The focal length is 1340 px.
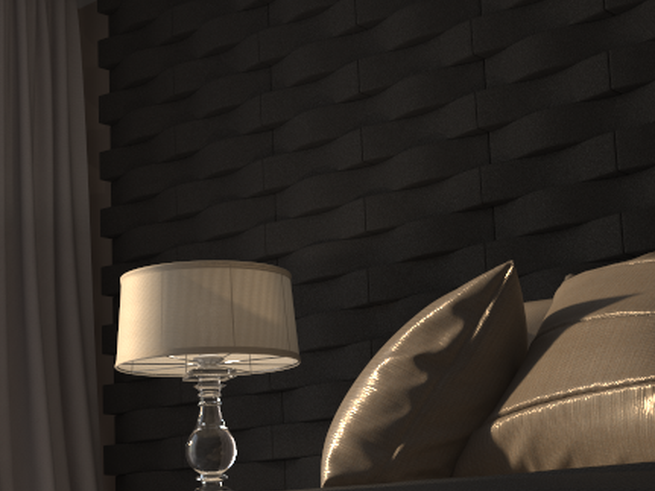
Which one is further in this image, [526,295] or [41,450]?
[41,450]

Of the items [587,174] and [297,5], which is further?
[297,5]

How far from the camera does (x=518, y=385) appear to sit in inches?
80.7

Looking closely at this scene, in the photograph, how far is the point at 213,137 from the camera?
13.9ft

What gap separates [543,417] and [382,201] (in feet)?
5.77

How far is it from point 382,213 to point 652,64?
2.85 feet

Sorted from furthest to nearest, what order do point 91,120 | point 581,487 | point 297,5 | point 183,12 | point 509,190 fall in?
point 91,120 → point 183,12 → point 297,5 → point 509,190 → point 581,487

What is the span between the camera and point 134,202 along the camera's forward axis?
4475 millimetres

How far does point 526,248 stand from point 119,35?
1908 millimetres

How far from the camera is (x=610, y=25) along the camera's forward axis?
3271 millimetres

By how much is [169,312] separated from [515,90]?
1047mm

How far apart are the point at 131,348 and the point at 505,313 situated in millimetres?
1368

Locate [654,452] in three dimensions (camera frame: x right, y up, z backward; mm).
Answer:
(445, -282, -1804)

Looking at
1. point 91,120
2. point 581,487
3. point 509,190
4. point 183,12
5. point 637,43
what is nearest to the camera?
point 581,487

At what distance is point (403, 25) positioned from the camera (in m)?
3.68

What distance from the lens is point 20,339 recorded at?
4.31 meters

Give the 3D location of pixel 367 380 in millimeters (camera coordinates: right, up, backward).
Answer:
(64, -221, -2168)

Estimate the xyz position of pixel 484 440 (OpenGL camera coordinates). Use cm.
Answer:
(24, -30, -205)

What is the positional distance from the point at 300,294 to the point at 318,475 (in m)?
0.53

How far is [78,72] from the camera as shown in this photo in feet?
15.5

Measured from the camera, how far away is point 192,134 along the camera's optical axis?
4276 millimetres

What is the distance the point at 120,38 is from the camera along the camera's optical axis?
15.1 feet

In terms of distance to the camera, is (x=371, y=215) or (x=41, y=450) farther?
(x=41, y=450)
